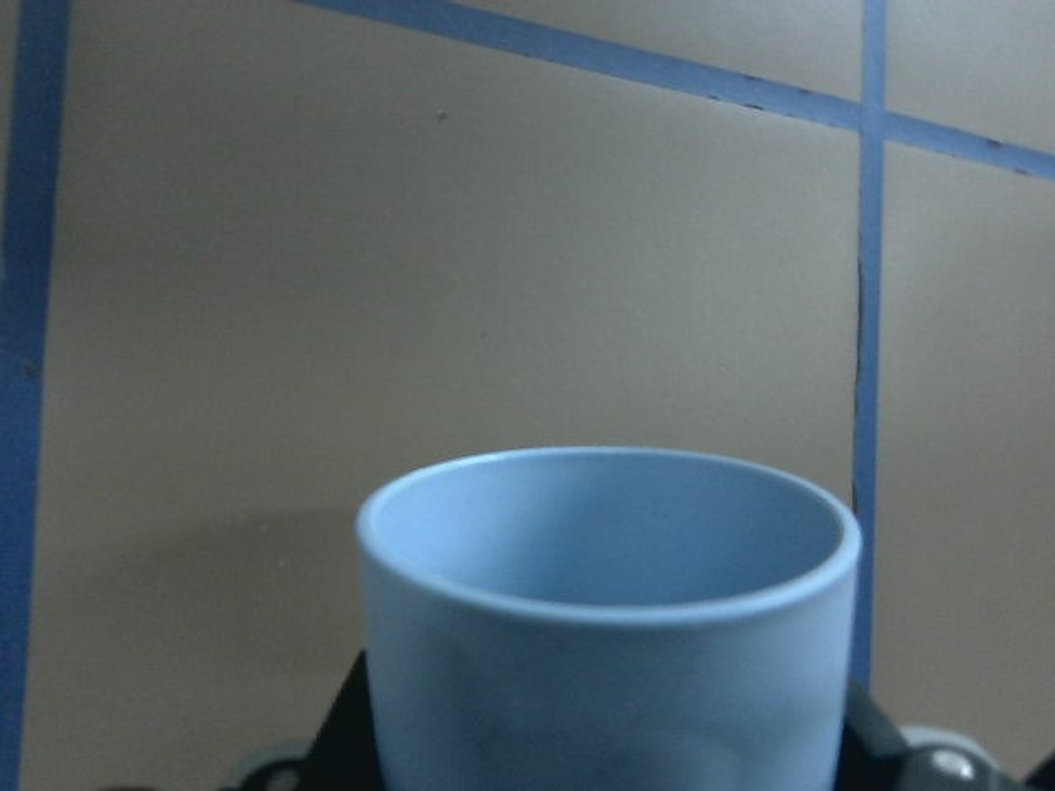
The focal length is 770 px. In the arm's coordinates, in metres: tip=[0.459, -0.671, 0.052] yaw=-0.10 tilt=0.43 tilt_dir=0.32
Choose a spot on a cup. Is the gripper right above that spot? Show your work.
Cup: at (599, 618)
Spot straight below the gripper: (508, 626)
Gap right in the picture ≈ -0.025 m (measured parallel to the ground, though from here the point appears right of the landing spot)
Gap up in the picture ≈ 0.025 m
Picture right, in the arm's axes = (cos(yaw), sin(yaw)) = (cos(-0.10), sin(-0.10)) = (0.995, -0.100)
Picture up, in the arm's axes = (-sin(yaw), cos(yaw)) = (0.100, 0.995)
Move = gap right * picture right + gap up * picture up = -0.025 * (0.995, -0.100) + 0.025 * (0.100, 0.995) = (-0.022, 0.027) m
Goal = tip + move = (0.459, -0.671) + (-0.022, 0.027) = (0.437, -0.644) m
Length of the move = sqrt((-0.022)^2 + 0.027^2) = 0.035 m
Lined up (within 0.02 m)? 0.035 >= 0.02, so no
